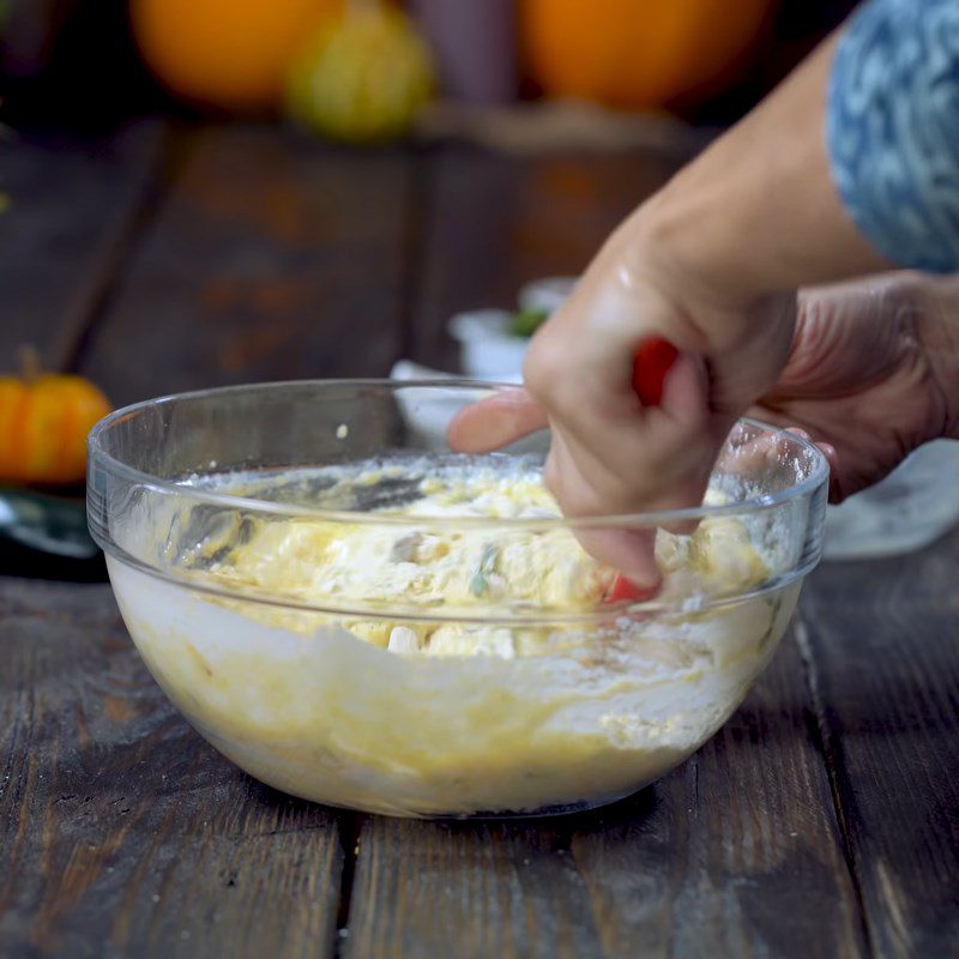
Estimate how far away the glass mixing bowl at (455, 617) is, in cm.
85.3
